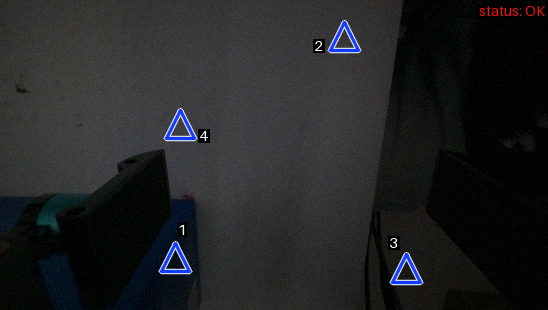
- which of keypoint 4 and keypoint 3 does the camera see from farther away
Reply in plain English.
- Keypoint 3 is the more distant one.
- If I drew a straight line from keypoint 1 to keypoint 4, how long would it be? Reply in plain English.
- That's roughly 9.1 cm.
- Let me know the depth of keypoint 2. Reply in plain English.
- About 19.1 cm.
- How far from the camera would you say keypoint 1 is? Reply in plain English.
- I'd estimate 16.8 cm.
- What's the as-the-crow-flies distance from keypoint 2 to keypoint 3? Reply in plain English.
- Roughly 113.1 cm.
